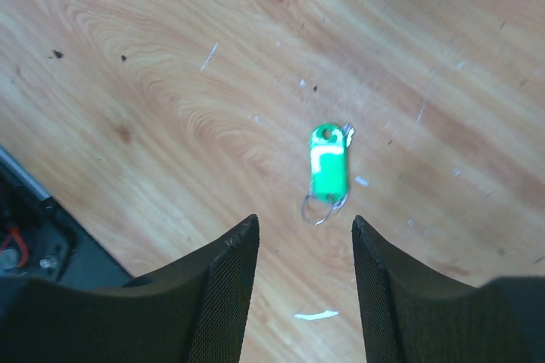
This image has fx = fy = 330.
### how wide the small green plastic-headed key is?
I'd put it at 0.9 inches.

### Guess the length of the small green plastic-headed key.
2.0 inches end to end.

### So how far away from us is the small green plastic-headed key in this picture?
It's roughly 7.9 inches from the lens.

